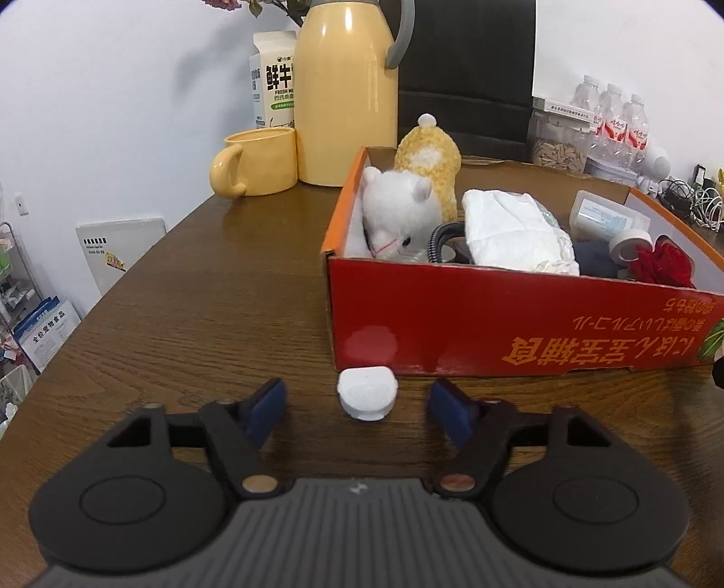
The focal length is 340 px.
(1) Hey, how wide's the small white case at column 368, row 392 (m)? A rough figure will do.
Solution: About 0.03 m
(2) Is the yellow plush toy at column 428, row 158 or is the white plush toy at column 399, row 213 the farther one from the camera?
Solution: The yellow plush toy
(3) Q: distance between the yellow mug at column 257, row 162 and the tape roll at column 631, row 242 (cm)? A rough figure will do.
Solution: About 40 cm
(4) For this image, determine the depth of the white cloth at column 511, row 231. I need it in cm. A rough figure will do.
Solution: About 20 cm
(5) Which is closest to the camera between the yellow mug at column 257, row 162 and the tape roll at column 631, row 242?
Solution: The tape roll
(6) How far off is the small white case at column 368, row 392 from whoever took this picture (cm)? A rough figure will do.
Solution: About 15 cm
